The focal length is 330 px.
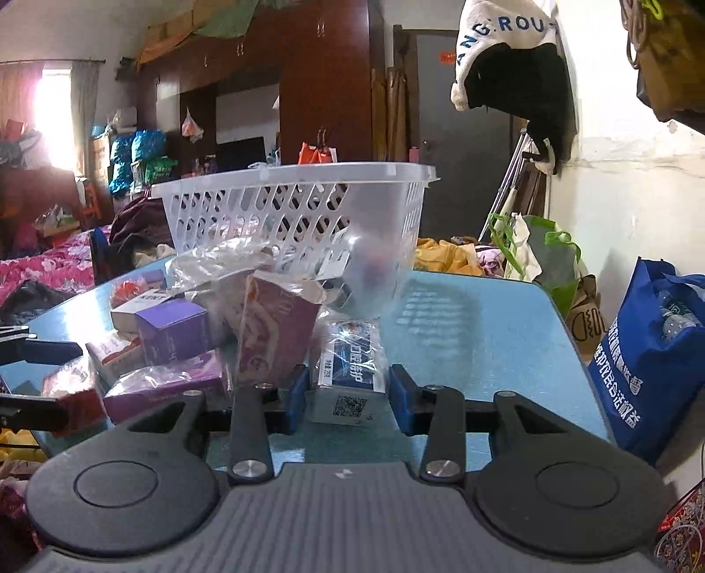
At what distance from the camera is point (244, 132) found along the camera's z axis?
2.939 meters

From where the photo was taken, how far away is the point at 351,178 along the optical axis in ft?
0.697

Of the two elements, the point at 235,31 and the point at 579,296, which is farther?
the point at 235,31

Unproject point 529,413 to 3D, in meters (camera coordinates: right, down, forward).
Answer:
(0.049, 0.032, 0.076)

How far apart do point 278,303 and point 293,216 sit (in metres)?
0.104

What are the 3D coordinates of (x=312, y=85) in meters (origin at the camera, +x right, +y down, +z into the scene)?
(-0.288, -1.637, 2.198)

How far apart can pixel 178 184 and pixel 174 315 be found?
154mm

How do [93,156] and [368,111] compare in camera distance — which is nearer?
[368,111]

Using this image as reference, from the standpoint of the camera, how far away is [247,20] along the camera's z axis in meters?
2.033

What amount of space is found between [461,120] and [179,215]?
8.528 feet

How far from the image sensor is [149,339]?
17.6 cm

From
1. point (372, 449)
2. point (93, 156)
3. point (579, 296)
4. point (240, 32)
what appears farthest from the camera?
point (93, 156)

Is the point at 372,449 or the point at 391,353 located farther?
the point at 391,353

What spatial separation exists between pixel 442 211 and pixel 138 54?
3.810 m

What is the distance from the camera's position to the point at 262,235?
0.263 metres

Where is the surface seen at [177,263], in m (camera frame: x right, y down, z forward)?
(-0.127, -0.023, 0.220)

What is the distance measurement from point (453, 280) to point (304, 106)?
2.465m

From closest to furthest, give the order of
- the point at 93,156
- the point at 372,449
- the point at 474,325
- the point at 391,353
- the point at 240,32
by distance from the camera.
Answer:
1. the point at 372,449
2. the point at 391,353
3. the point at 474,325
4. the point at 240,32
5. the point at 93,156

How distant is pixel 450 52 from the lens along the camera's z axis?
6.719 ft

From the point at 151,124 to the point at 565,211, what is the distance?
3.758 m

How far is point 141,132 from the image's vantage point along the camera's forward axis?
249.4 cm

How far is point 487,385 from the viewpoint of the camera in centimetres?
19.2

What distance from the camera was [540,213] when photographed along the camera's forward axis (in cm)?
137.5
